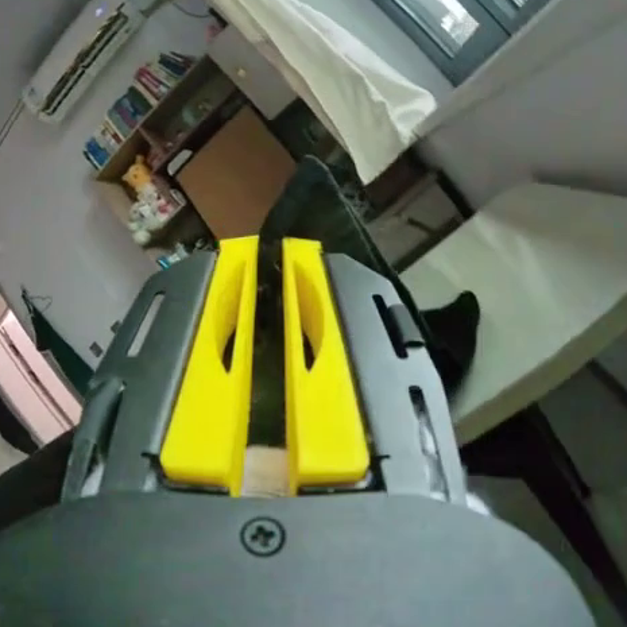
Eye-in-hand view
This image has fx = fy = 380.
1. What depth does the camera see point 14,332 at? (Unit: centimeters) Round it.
around 293 centimeters
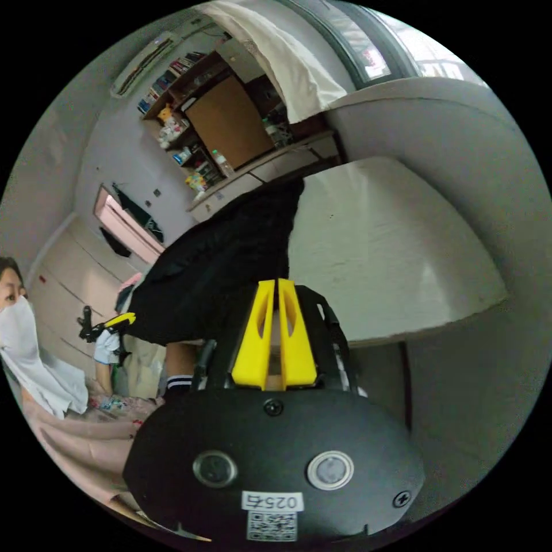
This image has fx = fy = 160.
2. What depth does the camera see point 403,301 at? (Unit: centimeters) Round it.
around 14 centimeters
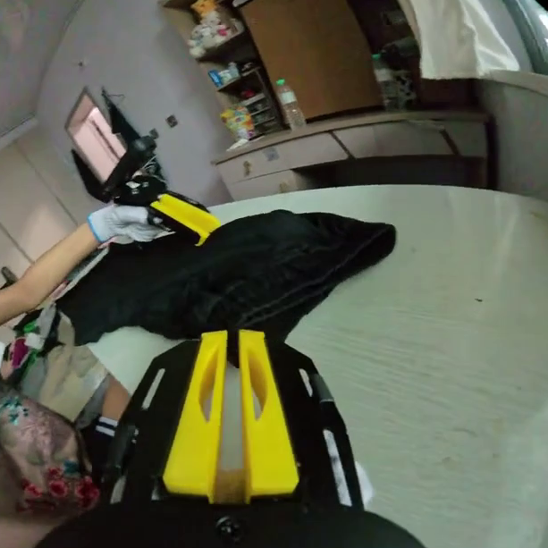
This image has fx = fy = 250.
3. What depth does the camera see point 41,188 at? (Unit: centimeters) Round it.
around 279 centimeters
